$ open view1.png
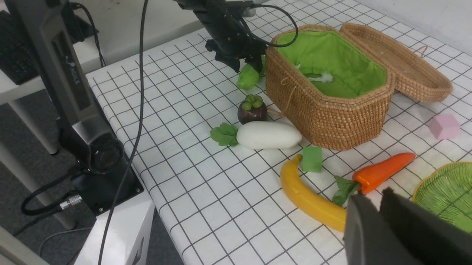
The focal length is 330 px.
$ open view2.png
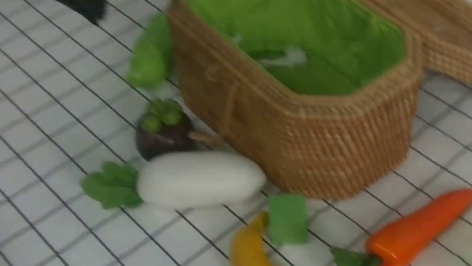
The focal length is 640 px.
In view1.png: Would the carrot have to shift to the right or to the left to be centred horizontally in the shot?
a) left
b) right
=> a)
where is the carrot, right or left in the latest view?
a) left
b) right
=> b)
